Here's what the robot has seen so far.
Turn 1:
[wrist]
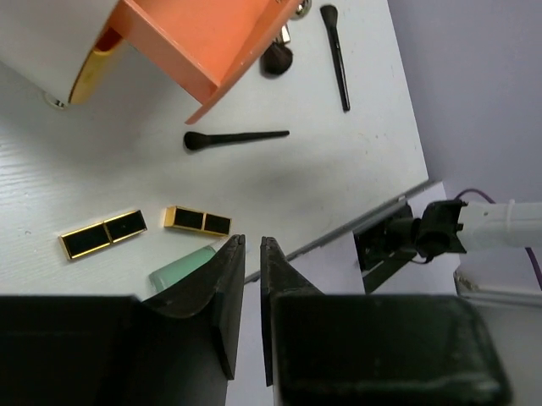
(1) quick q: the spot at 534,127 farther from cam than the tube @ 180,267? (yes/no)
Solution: Yes.
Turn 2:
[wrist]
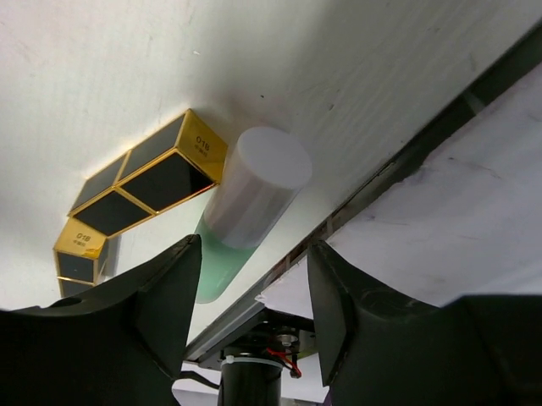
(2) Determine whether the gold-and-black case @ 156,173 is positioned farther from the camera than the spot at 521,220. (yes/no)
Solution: No.
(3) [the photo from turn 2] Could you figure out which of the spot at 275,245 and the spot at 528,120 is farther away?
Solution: spot at 275,245
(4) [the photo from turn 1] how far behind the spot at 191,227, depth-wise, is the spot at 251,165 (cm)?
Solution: 8.6
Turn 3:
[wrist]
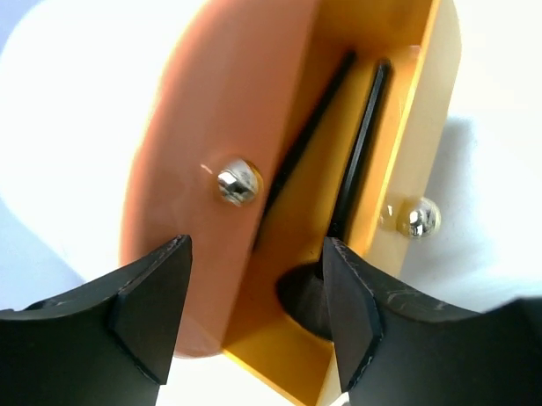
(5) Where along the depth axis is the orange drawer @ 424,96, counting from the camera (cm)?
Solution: 16.4
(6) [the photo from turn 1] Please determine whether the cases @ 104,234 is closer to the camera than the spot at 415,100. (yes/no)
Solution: Yes.
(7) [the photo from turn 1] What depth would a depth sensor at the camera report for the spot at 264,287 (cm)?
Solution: 8.9
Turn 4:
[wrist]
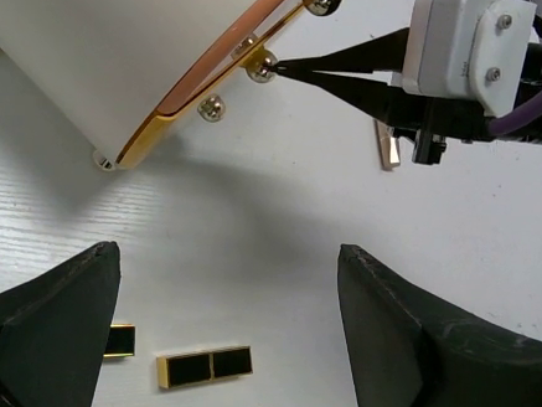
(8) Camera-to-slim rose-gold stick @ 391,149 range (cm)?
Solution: 56.1
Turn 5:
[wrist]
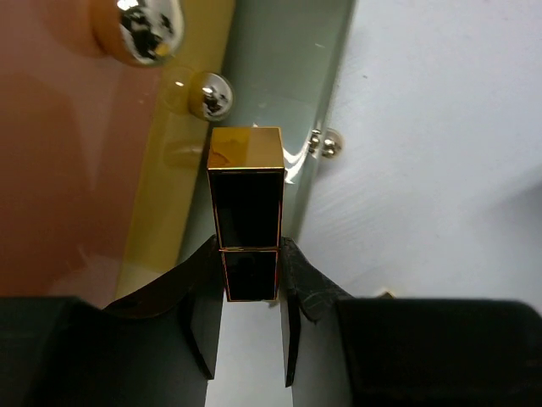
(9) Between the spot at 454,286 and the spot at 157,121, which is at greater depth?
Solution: spot at 454,286
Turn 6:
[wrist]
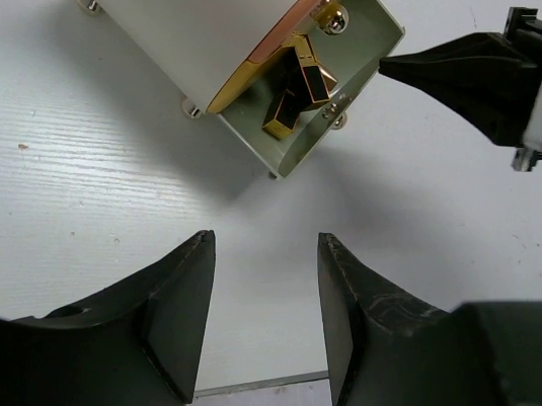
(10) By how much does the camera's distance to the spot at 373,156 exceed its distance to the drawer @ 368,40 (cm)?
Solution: 8.9
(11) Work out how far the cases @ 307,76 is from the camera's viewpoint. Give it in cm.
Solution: 35.7
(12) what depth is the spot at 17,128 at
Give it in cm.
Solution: 32.1
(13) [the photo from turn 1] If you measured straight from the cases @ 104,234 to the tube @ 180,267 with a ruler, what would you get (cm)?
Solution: 8.4
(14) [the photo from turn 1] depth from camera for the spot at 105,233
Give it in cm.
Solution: 31.4
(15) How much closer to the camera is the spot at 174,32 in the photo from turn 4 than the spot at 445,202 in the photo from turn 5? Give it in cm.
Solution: 8.1
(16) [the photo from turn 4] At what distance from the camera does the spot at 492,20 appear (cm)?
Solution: 18.7
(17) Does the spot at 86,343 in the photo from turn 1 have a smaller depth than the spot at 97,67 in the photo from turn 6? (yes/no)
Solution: Yes.
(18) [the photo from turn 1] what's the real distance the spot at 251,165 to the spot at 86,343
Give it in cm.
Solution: 43.0
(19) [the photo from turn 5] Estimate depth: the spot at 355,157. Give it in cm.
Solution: 29.1
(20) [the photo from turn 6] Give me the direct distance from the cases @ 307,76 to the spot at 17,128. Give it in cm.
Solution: 24.6
